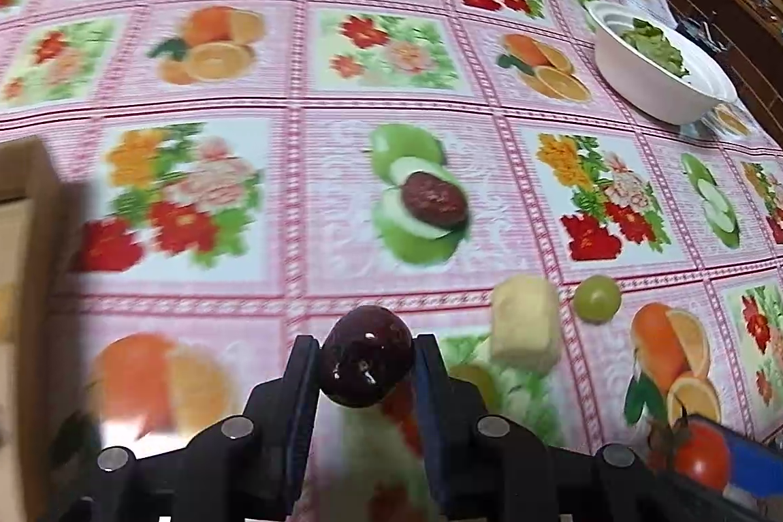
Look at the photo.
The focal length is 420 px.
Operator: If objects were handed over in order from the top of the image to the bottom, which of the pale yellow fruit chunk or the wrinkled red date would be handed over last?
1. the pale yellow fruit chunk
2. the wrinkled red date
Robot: 1
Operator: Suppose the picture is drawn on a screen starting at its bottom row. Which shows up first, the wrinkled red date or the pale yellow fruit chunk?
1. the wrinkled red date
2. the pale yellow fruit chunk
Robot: 2
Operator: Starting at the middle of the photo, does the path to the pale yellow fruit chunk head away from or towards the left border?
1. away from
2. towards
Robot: 1
